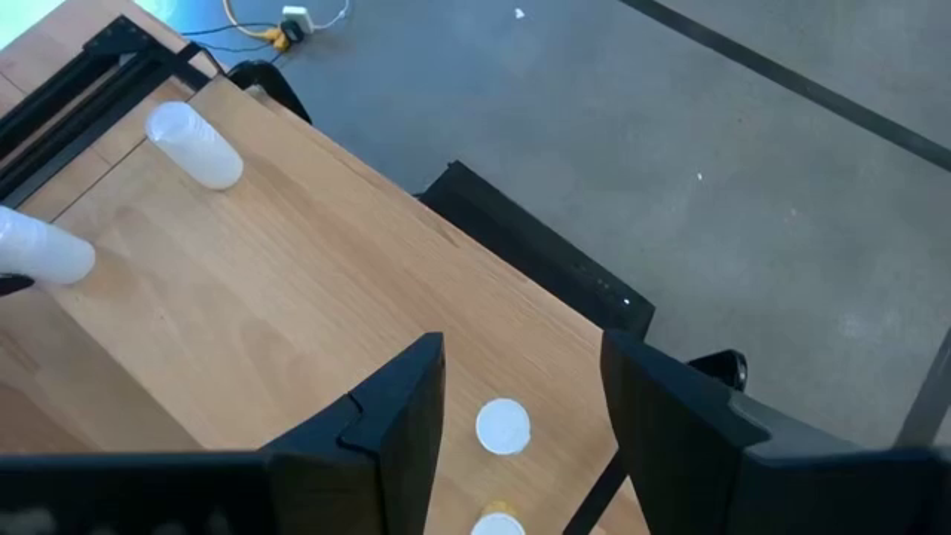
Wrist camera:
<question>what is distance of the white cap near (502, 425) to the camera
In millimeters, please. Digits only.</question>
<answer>234</answer>
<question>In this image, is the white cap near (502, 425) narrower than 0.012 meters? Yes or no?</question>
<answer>No.</answer>
